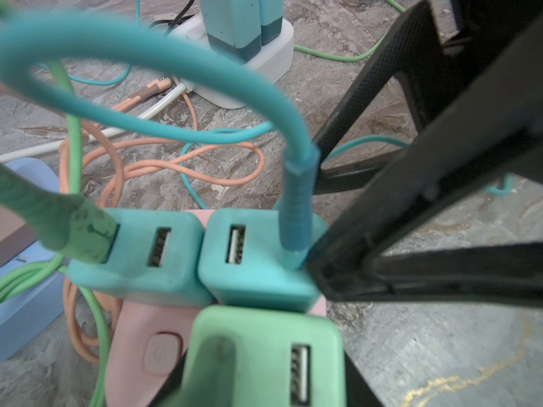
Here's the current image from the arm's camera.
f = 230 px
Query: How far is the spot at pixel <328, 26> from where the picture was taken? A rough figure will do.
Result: Close to 10 inches.
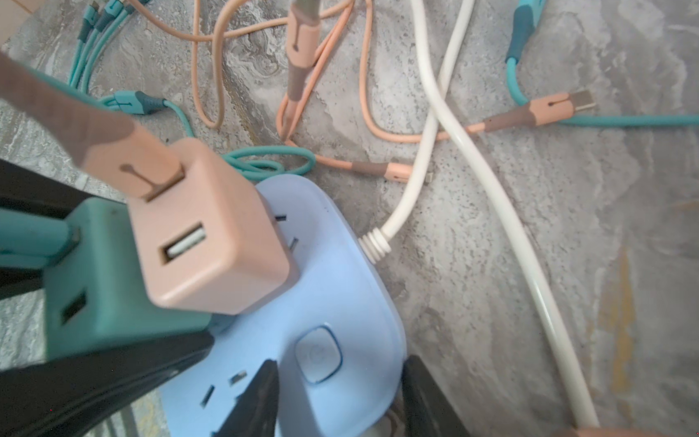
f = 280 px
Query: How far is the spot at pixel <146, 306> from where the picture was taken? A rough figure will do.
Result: Close to 3 inches.
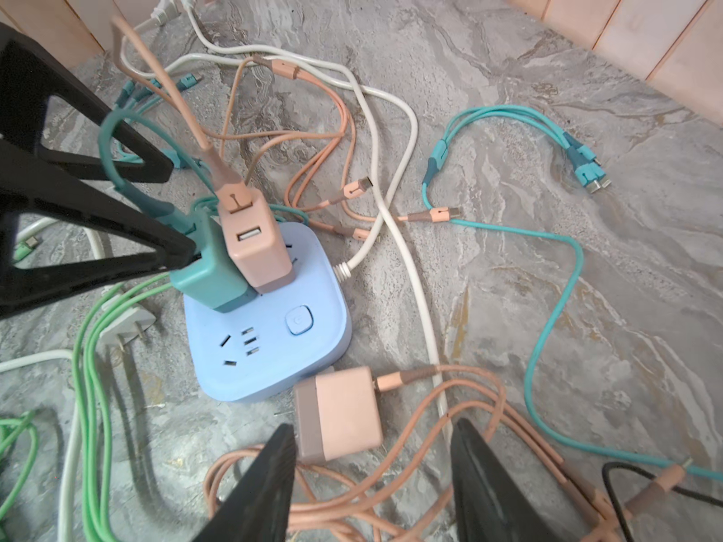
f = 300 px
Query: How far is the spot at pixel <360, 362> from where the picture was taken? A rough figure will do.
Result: Close to 8 inches.
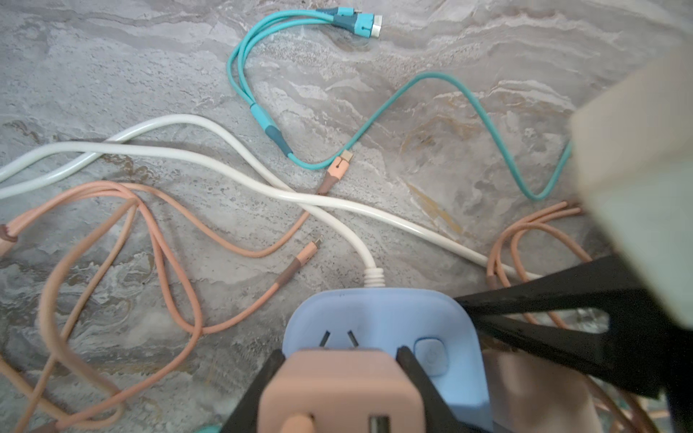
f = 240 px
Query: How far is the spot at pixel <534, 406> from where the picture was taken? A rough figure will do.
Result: Close to 5 inches.
